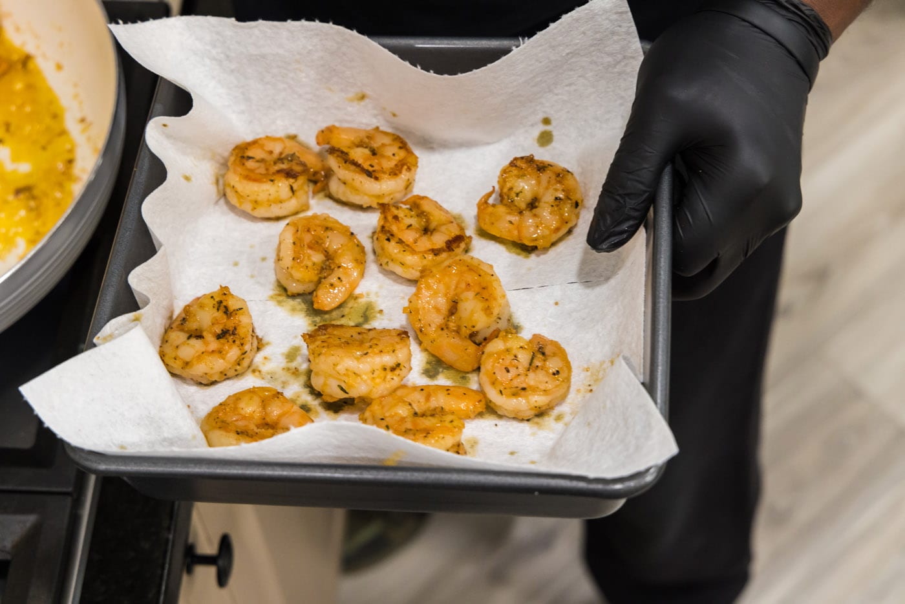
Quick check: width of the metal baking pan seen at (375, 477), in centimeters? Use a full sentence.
The estimated width of the metal baking pan seen at (375, 477) is 22.3 centimeters.
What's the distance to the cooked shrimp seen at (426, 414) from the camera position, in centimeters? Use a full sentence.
Measured from the camera, the cooked shrimp seen at (426, 414) is 55.0 centimeters away.
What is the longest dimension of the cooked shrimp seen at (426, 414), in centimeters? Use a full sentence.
At its longest, the cooked shrimp seen at (426, 414) measures roughly 5.3 centimeters.
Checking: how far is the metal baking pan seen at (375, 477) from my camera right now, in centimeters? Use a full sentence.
In this image, the depth of the metal baking pan seen at (375, 477) is roughly 48.9 centimeters.
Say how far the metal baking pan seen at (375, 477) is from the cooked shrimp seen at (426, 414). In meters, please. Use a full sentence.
The metal baking pan seen at (375, 477) and the cooked shrimp seen at (426, 414) sit about 0.066 meters from each other.
